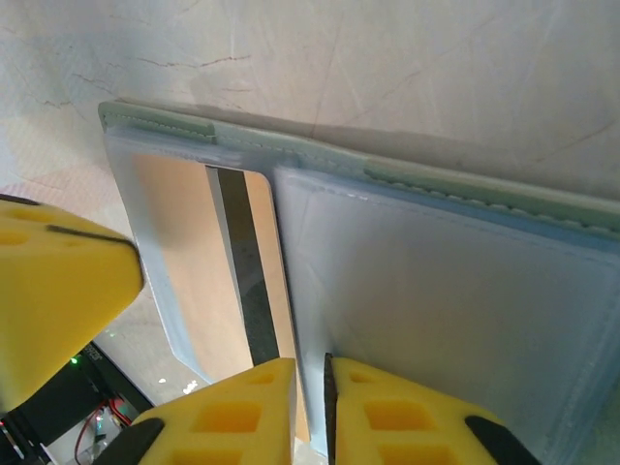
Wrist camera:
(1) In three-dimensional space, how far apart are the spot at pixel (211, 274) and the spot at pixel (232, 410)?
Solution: 4.9 centimeters or so.
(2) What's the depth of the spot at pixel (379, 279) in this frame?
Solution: Close to 7.3 centimeters.
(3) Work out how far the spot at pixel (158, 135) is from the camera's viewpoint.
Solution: 10.7 centimeters, roughly.
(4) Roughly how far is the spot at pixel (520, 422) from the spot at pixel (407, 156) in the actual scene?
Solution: Straight line: 5.2 centimeters.
